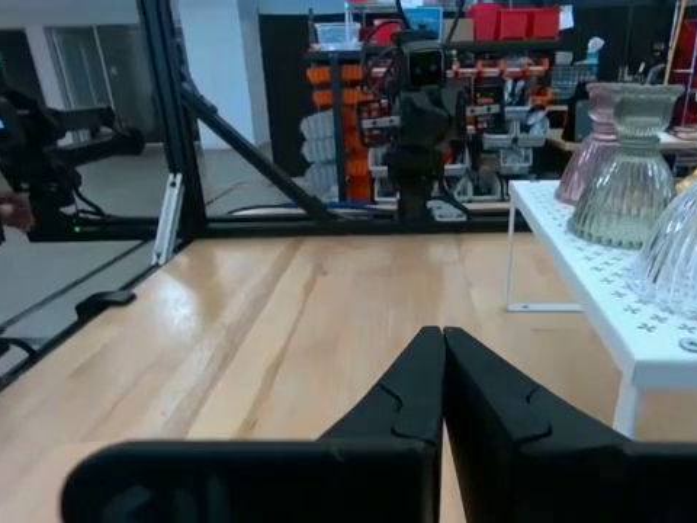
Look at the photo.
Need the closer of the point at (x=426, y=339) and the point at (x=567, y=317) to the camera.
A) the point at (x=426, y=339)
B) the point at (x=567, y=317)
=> A
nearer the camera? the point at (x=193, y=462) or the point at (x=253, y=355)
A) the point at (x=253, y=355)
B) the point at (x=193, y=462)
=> B
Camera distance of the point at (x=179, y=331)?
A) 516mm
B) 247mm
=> A
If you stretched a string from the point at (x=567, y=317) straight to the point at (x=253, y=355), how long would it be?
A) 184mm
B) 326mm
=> B
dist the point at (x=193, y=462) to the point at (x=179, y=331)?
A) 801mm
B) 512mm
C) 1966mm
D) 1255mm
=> B
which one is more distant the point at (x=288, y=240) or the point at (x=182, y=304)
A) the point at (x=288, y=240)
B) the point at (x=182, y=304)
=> A
